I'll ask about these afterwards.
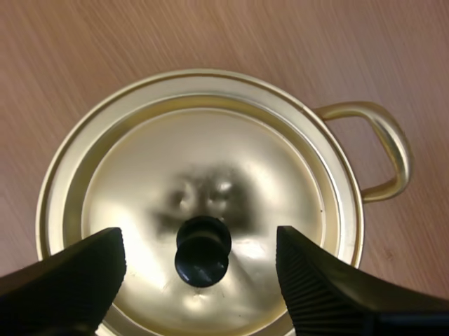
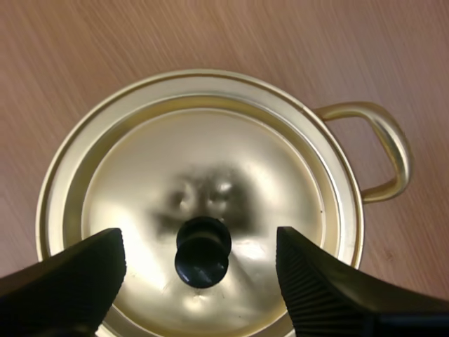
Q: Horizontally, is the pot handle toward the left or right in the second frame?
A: Right
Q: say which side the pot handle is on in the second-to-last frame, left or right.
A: Right
